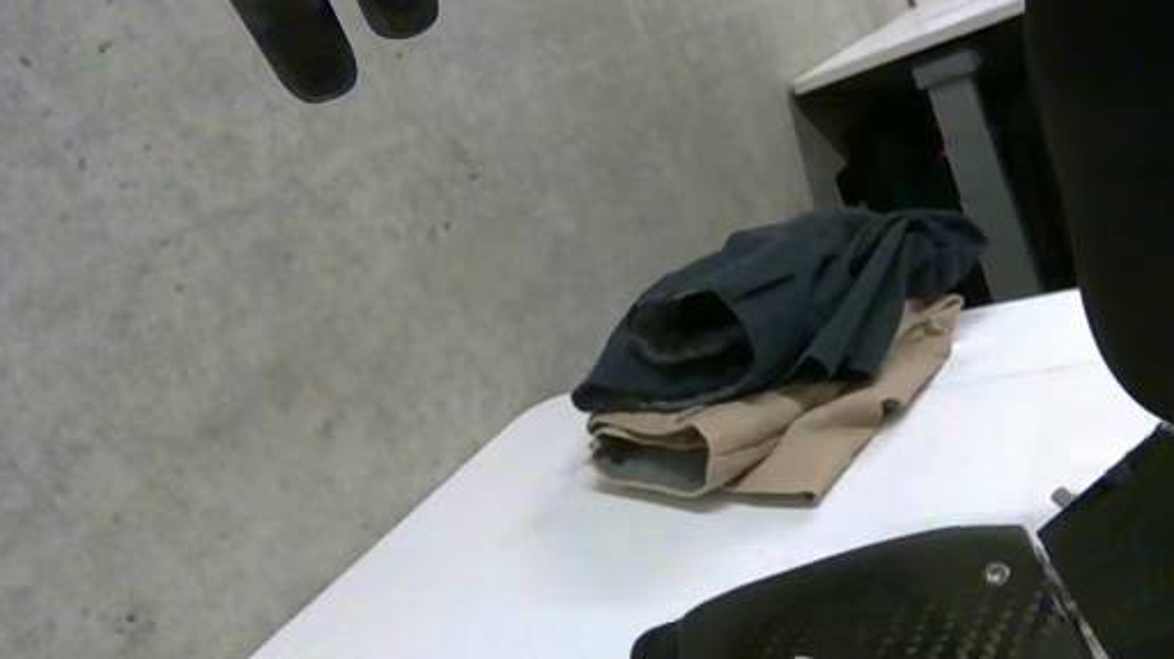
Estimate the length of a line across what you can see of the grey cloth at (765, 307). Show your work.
Real span ≈ 26.4 cm
Opposite edges: (613, 331), (965, 276)
Span in the image = sqrt((965 - 613)^2 + (331 - 276)^2) = 356 px
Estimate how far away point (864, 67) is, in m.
1.674
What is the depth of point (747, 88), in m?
1.579
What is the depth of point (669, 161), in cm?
131.1
